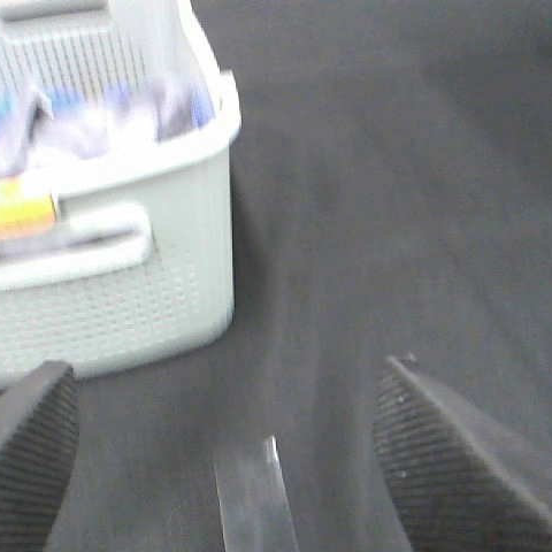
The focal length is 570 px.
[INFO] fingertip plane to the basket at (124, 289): 24.9 centimetres
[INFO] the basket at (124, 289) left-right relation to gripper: Left
